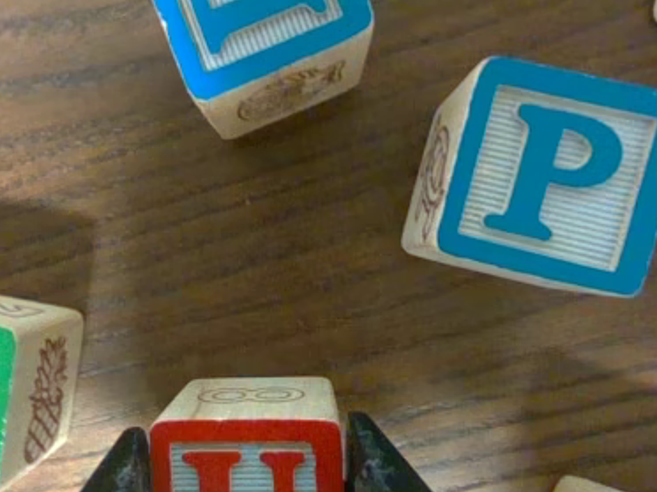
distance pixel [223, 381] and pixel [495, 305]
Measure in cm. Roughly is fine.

6 cm

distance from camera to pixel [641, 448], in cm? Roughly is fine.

12 cm

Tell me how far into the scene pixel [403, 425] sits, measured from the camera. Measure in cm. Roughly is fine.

12 cm

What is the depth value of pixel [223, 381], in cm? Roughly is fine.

11 cm

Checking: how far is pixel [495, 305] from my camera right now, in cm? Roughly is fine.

12 cm

